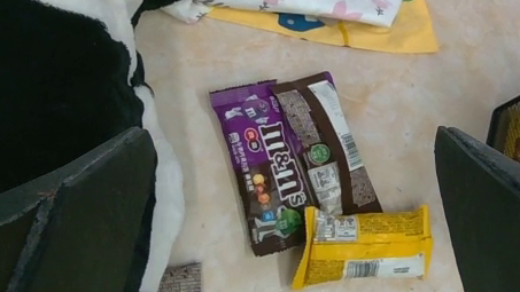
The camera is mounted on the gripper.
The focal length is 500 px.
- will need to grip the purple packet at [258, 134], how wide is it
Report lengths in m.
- 0.054 metres wide.
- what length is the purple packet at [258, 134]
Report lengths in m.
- It measures roughly 0.139 metres.
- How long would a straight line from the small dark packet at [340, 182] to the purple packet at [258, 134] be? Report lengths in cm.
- Just about 8.0 centimetres.
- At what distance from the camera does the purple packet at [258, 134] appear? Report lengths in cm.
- 41.5 centimetres, roughly.
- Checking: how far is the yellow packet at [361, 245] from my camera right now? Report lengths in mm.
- I'd estimate 393 millimetres.
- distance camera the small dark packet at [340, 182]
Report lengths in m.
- 0.418 metres, roughly.
